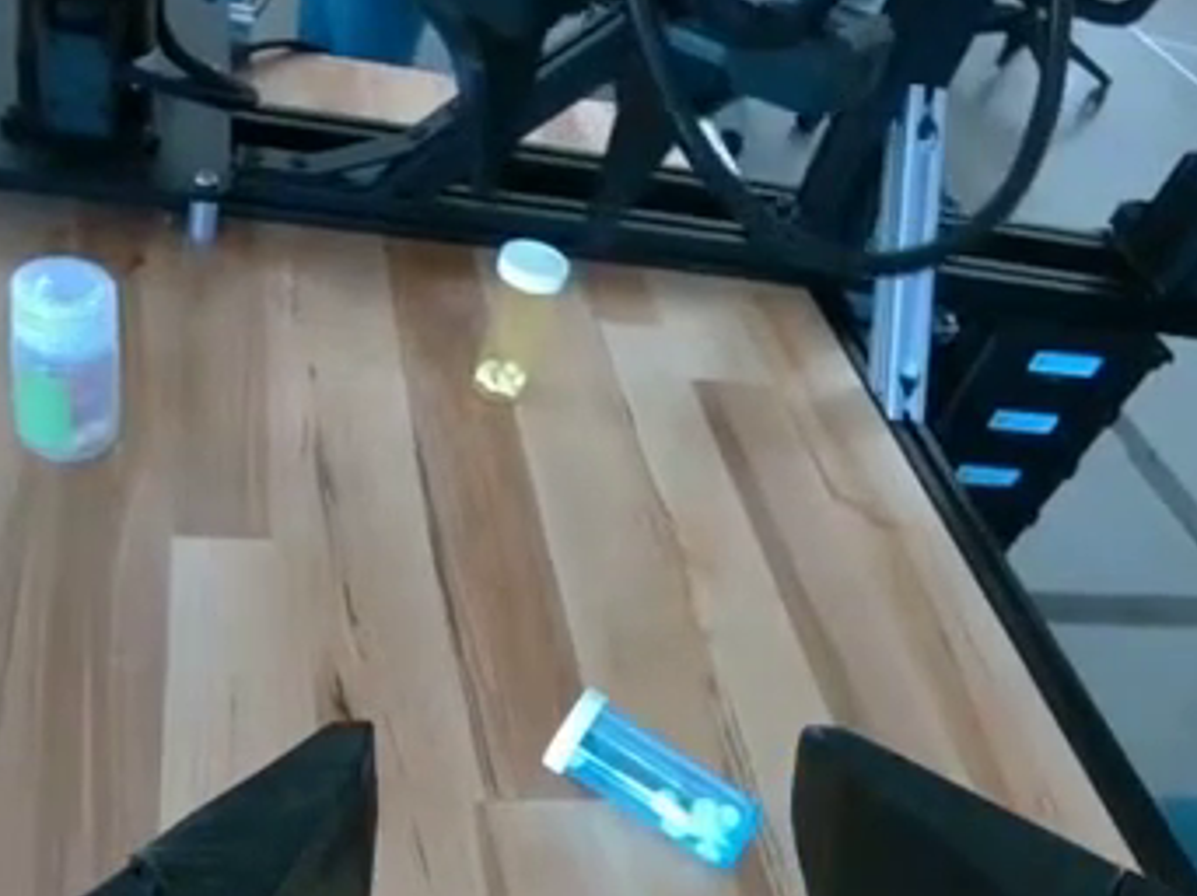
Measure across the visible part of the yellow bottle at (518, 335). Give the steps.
Physical size ≈ 6.5 cm
Edge pixels: (505, 400), (538, 243)
Apparent size = √((538 - 505)² + (400 - 243)²) = 160 px
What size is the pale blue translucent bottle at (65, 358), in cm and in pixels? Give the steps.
Physical size ≈ 6.6 cm
Edge pixels: (62, 256), (68, 459)
Apparent size = √((68 - 62)² + (459 - 256)²) = 203 px
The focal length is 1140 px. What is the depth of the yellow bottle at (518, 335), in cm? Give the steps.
Depth = focal length × physical size / apparent size = 1140 × 6.5 / 160 = 46.3 cm
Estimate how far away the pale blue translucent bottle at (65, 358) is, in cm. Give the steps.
Depth = focal length × physical size / apparent size = 1140 × 6.6 / 203 = 37.1 cm
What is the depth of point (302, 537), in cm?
38.4
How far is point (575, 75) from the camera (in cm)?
47.5
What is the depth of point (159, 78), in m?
0.47
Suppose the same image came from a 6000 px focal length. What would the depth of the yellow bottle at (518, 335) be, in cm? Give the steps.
Depth = focal length × physical size / apparent size = 6000 × 6.5 / 160 = 243.8 cm
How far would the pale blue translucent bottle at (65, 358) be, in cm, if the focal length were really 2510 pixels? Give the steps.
Depth = focal length × physical size / apparent size = 2510 × 6.6 / 203 = 81.6 cm
